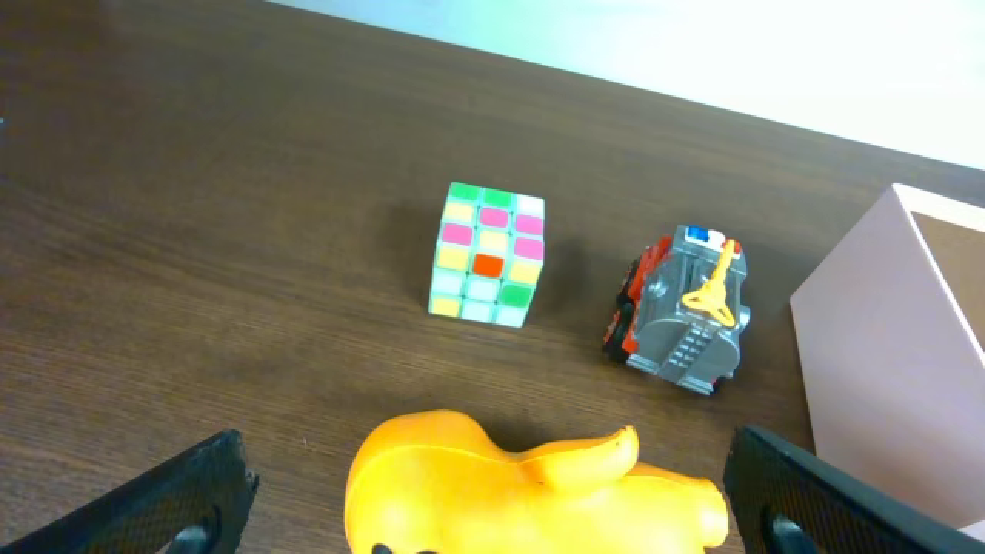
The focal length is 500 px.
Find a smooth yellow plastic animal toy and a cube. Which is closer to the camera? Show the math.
Smooth yellow plastic animal toy: at (447, 494), depth ~ 15.8 cm
Cube: at (490, 233), depth ~ 26.3 cm
Compare the depths: 15.8 < 26.3
Closer: smooth yellow plastic animal toy
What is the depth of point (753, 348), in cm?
31.5
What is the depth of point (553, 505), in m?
0.163
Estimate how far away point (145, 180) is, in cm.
32.8
